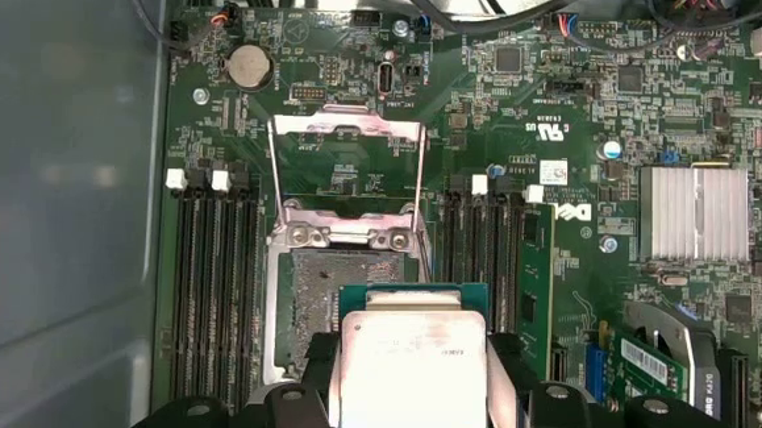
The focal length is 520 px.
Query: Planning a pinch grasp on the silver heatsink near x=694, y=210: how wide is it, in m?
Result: ~0.047 m
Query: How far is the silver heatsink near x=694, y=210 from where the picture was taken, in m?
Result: ~0.231 m
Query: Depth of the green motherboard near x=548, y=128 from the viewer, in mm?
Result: ~246 mm
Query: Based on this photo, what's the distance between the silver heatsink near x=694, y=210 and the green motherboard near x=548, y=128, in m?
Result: ~0.073 m
